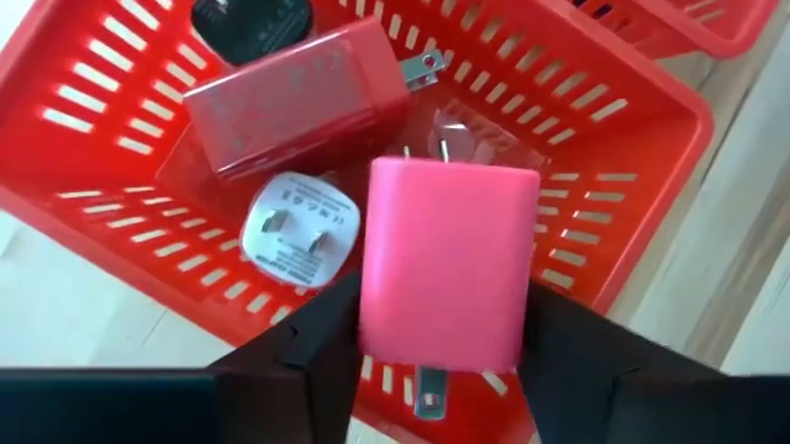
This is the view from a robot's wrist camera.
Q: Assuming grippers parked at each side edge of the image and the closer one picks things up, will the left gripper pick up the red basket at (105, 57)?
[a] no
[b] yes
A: [b]
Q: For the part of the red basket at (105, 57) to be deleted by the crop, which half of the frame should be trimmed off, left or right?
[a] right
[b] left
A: [b]
